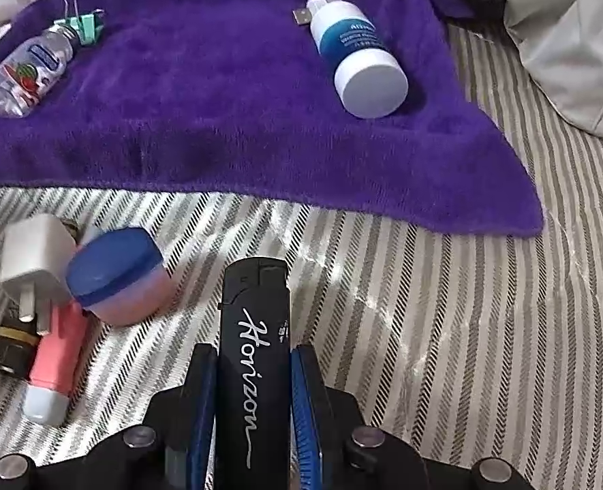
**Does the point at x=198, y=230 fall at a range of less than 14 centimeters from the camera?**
No.

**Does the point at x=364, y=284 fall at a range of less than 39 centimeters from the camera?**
Yes.

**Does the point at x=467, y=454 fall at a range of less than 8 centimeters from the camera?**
No.

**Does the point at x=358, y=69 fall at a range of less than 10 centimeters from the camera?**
No.

